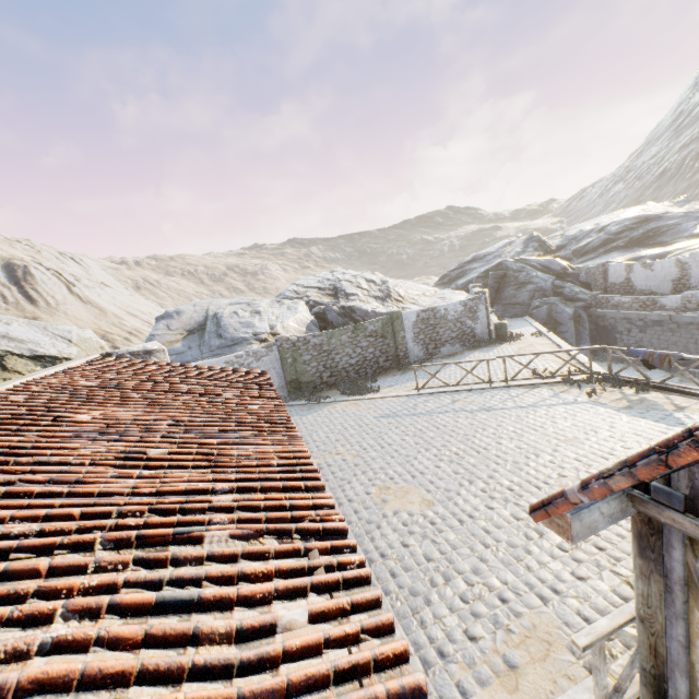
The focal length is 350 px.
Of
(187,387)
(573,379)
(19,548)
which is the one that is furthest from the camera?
(573,379)

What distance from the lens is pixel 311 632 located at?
1.91 m

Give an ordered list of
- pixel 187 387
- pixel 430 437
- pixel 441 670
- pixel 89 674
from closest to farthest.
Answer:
pixel 89 674
pixel 441 670
pixel 187 387
pixel 430 437

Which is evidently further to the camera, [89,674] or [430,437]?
[430,437]

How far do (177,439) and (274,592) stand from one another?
8.86ft

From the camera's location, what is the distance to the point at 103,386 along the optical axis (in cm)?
615

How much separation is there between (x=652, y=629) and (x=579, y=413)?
8.66 metres

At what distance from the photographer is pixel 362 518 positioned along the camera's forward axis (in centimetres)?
777

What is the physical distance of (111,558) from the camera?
7.39ft

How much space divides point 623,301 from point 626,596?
23784 millimetres

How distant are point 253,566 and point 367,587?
78cm

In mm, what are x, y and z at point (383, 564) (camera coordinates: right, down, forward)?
(631, 3934, 6406)

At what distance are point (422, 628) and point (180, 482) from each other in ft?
14.1

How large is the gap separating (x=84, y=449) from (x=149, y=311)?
46.8 meters

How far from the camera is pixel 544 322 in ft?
85.3

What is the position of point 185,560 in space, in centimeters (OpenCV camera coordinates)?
(-111, 143, 236)

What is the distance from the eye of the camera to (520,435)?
9969 mm

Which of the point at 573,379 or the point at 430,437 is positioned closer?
the point at 430,437

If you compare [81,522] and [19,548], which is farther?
[81,522]

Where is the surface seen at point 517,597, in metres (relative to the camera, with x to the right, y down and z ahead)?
(2.54, 3.76, 5.29)

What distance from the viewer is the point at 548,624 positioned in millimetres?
4840

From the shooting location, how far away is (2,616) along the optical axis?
1.76 metres

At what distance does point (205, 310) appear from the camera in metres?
22.3
